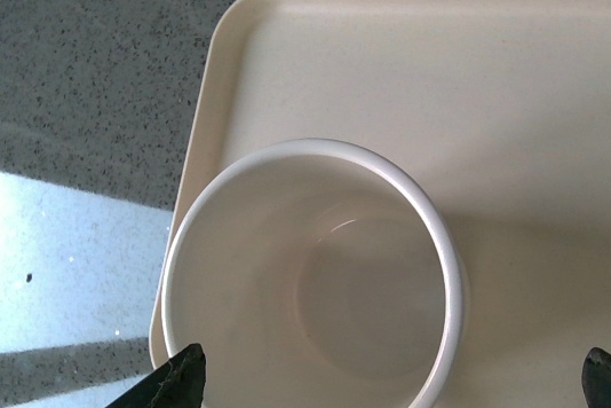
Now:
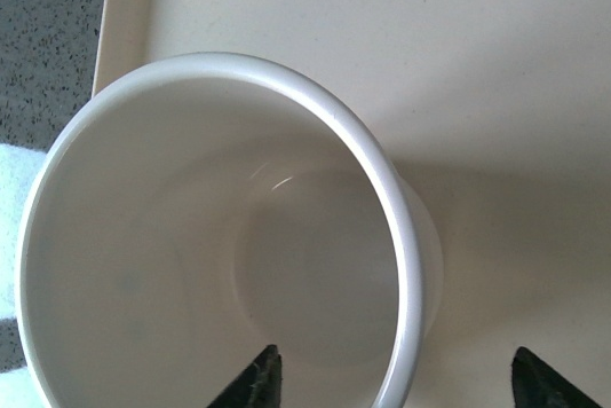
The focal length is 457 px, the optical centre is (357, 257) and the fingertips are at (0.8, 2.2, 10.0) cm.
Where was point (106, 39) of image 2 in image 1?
[201, 111]
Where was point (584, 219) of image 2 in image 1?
[585, 261]
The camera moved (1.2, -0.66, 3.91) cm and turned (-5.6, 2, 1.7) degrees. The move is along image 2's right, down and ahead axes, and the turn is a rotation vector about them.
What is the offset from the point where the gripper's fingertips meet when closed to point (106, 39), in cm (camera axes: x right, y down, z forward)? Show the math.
Match in image 1: (201, 111)
Lens distortion: small
Corrected for the turn = (201, 111) rotated by (5.6, -2, -1.7) degrees = (172, 63)
Shift in x = 172 − 106 = 66 px
Pixels from centre = 172 − 357 = -185 px
Depth = (focal length × move right − pixels from centre × move ahead) / shift = (457 × 1.2 − (-185) × 3.91) / 66 = (548.4 − (-723.35)) / 66 = 1271.75 / 66 = 19.3 cm
Right of the camera ≈ -10.8 cm
Down from the camera ≈ -9.3 cm
Offset = (right, down, depth) − fingertips = (-10.8, -9.3, 19.3) − (0.8, 2.2, 10.0) = (-11.6, -11.5, 9.3) cm
Between the fingers? no
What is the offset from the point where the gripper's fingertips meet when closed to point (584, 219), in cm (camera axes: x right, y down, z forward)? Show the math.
Match in image 1: (585, 261)
Lens distortion: small
Corrected for the turn = (585, 261) rotated by (5.6, -2, -1.7) degrees = (566, 210)
Shift in x = 566 − 584 = -18 px
Pixels from centre = 566 − 357 = 209 px
Depth = (focal length × move right − pixels from centre × move ahead) / shift = (457 × 1.2 − 209 × 3.91) / (-18) = (548.4 − 817.19) / (-18) = -268.79 / (-18) = 14.9 cm
Right of the camera = (x − centre x) × depth / focal length = (584 − 357) × 14.9 / 457 = 7.4 cm
Down from the camera = (y − centre y) × depth / focal length = (219 − 257) × 14.9 / 457 = -1.2 cm
Offset = (right, down, depth) − fingertips = (7.4, -1.2, 14.9) − (0.8, 2.2, 10.0) = (6.6, -3.4, 4.9) cm
Between the fingers? no
